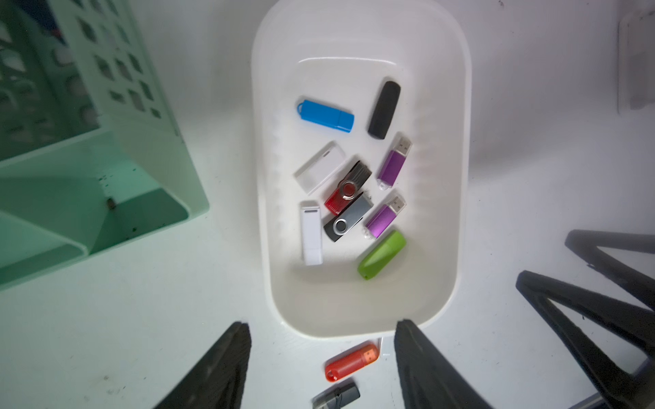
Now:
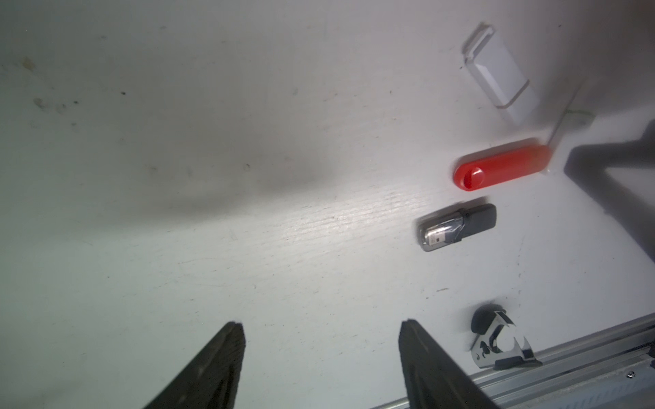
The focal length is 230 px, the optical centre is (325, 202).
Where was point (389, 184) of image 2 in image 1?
[286, 384]
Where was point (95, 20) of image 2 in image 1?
[133, 354]
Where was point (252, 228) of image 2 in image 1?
out of view
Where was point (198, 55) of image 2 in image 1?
[176, 354]
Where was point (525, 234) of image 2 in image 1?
[390, 390]
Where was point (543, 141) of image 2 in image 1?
[374, 339]
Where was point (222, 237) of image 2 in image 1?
out of view
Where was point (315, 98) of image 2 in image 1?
hidden
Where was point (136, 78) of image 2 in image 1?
[149, 370]
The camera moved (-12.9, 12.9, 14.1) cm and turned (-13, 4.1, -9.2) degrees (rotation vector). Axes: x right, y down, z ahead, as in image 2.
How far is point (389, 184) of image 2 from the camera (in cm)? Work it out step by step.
Match in image 1: (286, 384)
Lens distortion: small, but non-square pixels can throw off triangulation
Depth by eye ≈ 14.5 cm
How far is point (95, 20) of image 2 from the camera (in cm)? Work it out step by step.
Match in image 1: (133, 354)
Lens distortion: small, but non-square pixels can throw off triangulation
Depth by eye ≈ 9.7 cm
